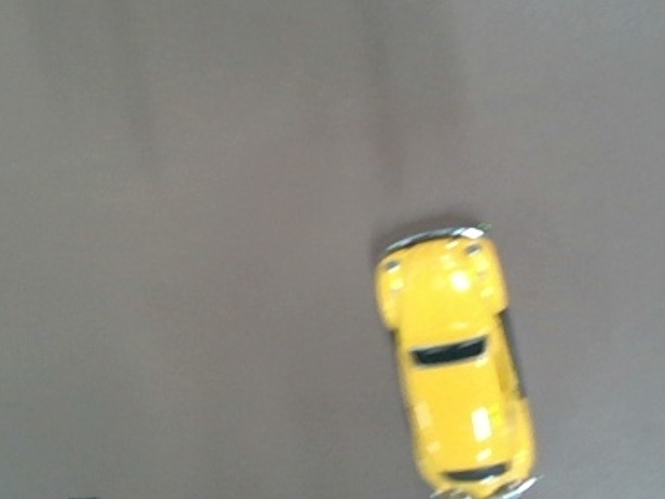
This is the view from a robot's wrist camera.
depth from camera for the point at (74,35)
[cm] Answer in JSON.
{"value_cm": 28.1}

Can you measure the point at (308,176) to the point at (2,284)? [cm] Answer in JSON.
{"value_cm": 14.5}

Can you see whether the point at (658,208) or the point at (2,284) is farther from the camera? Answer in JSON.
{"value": "point at (2,284)"}

